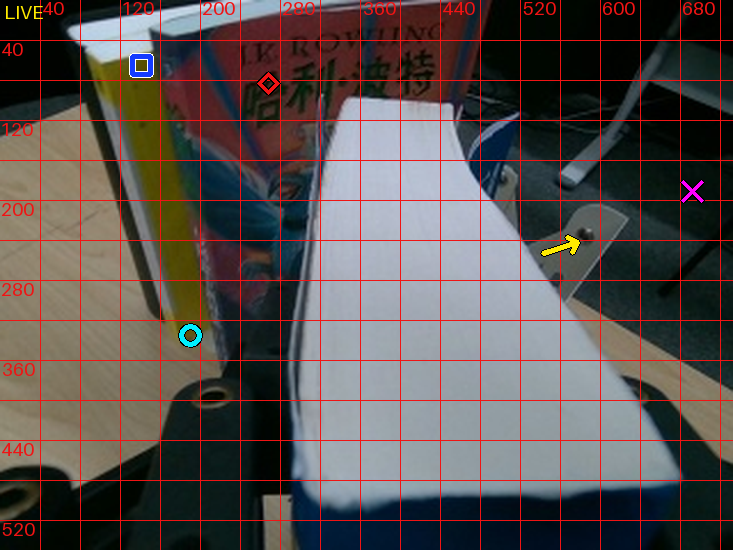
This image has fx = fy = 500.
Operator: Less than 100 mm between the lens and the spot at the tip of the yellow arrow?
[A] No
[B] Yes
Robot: [A]
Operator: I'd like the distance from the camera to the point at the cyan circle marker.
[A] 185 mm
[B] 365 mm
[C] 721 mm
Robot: [B]
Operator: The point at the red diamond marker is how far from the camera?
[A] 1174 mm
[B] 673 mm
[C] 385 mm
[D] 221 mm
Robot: [D]
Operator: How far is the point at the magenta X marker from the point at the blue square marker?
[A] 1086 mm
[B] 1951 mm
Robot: [B]
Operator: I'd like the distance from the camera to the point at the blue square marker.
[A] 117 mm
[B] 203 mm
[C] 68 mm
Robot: [B]
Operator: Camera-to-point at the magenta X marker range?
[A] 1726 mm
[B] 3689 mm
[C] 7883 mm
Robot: [A]
